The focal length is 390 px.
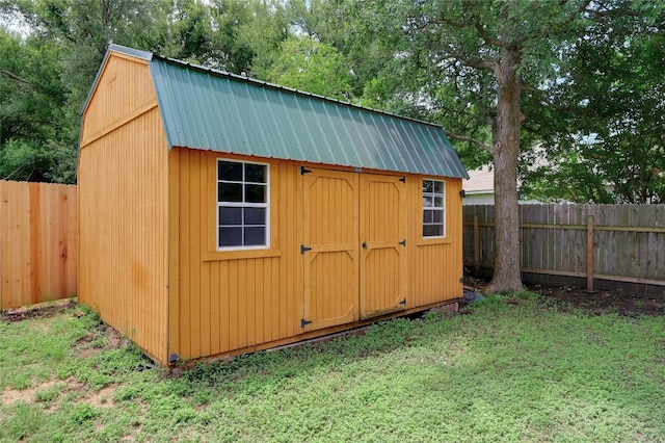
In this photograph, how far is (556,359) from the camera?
13.8ft

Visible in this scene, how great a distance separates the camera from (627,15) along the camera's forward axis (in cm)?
634

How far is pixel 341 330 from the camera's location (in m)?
5.08

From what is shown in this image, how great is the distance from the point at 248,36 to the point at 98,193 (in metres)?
15.0

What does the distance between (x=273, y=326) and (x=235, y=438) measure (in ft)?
5.64

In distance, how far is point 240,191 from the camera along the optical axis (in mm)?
4188

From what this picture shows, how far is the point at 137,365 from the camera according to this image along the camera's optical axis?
3.97 m

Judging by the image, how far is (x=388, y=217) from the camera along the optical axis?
5629 mm

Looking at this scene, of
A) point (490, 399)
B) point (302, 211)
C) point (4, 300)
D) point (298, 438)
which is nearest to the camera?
point (298, 438)

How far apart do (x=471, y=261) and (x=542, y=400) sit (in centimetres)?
636

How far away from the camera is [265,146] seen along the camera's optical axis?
4.19 meters

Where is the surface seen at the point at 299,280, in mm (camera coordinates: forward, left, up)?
(4641, 393, -705)

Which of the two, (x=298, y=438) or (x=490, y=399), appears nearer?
(x=298, y=438)

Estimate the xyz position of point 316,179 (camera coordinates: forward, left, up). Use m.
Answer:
(4.79, 0.20, 0.52)

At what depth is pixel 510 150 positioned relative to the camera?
24.4 ft

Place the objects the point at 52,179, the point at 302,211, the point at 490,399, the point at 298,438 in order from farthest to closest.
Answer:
the point at 52,179 → the point at 302,211 → the point at 490,399 → the point at 298,438

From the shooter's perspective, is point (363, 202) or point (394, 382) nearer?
point (394, 382)

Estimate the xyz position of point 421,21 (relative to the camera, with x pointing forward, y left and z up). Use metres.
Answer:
(7.05, -1.62, 3.65)

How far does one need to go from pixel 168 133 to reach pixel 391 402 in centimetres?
306

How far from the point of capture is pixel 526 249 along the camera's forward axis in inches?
333

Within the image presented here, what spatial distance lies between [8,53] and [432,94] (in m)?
17.4

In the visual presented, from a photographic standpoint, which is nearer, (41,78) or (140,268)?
(140,268)

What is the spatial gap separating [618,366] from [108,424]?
15.7 feet
